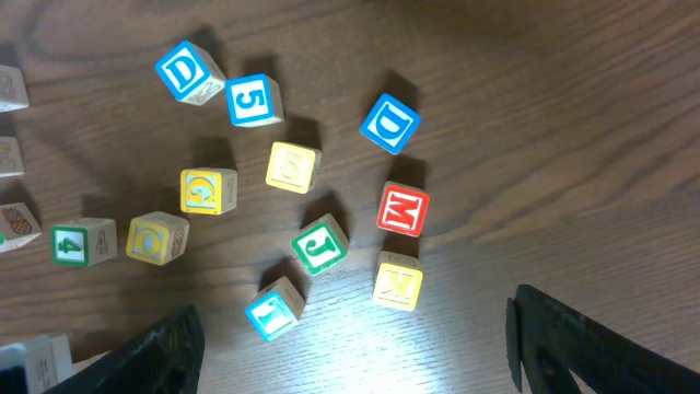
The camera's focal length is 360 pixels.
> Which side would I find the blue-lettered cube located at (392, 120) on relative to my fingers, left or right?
right
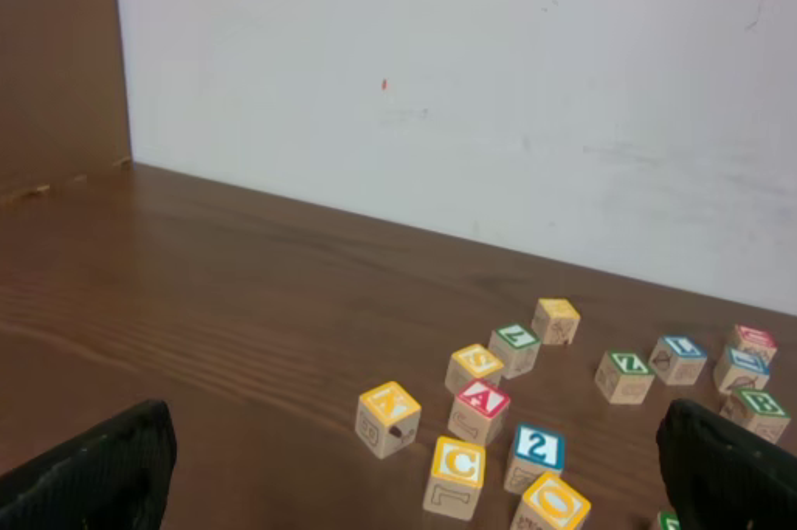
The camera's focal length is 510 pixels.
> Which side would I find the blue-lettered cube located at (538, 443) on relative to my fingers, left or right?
right
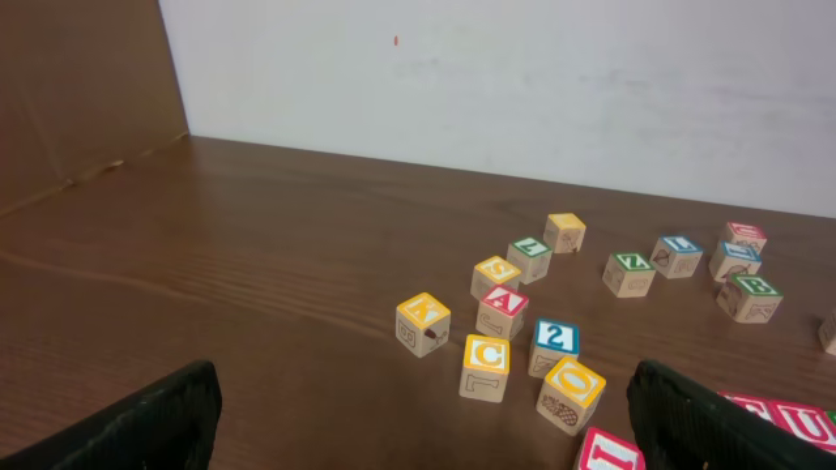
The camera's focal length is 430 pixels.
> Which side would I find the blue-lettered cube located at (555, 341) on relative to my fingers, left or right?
right
